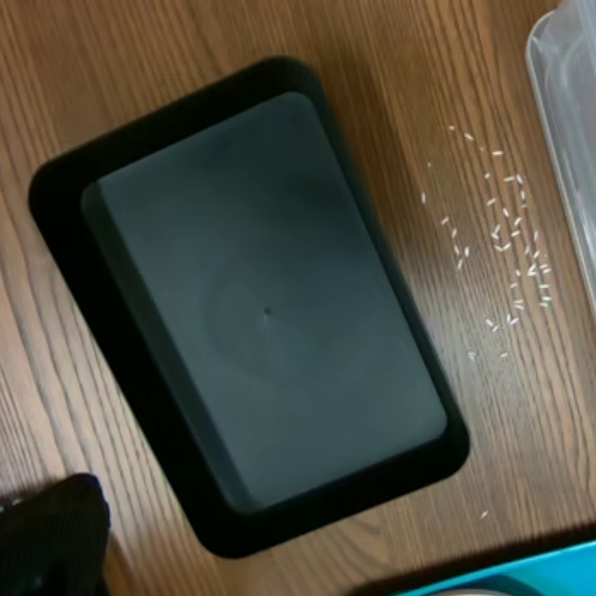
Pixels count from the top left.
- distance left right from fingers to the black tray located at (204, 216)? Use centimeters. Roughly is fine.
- left 11 cm
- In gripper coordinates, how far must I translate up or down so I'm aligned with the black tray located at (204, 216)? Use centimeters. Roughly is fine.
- down 3 cm
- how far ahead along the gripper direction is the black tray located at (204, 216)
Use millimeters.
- 283 mm
